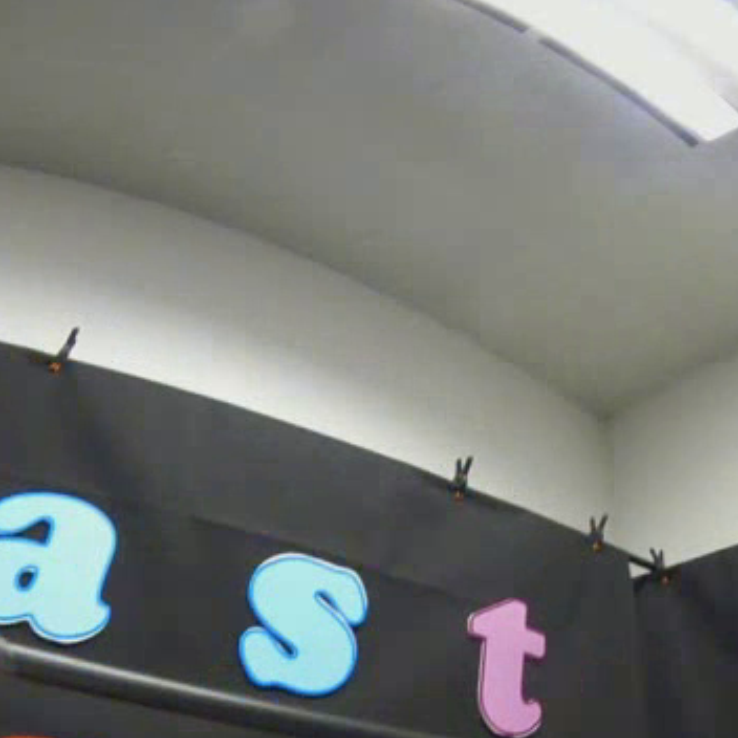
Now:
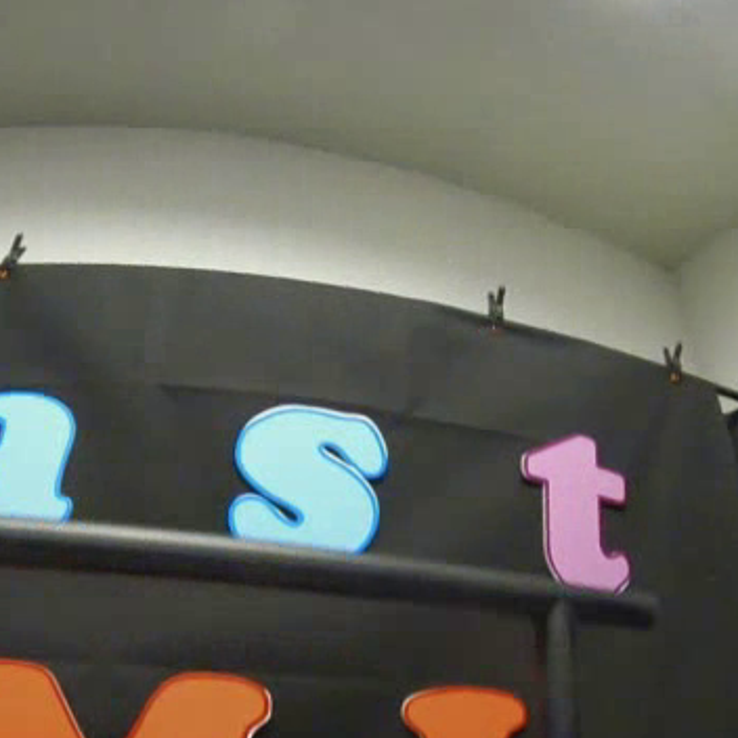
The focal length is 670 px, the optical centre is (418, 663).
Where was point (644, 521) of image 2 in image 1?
[557, 674]
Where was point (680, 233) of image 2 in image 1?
[621, 390]
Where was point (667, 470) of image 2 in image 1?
[581, 632]
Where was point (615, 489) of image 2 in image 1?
[537, 647]
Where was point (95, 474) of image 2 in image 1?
[131, 590]
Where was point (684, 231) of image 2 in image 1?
[625, 389]
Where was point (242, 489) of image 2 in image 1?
[251, 622]
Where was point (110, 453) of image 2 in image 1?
[144, 573]
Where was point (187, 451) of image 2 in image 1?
[209, 582]
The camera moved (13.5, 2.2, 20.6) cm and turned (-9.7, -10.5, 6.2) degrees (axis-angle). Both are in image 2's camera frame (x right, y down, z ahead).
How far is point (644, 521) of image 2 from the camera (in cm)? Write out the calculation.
Same point in image 1: (557, 674)
Lens distortion: too large to triangulate
Depth ~ 99.3 cm
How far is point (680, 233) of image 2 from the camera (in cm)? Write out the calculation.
Same point in image 1: (621, 390)
Lens distortion: too large to triangulate
Depth ~ 193.9 cm
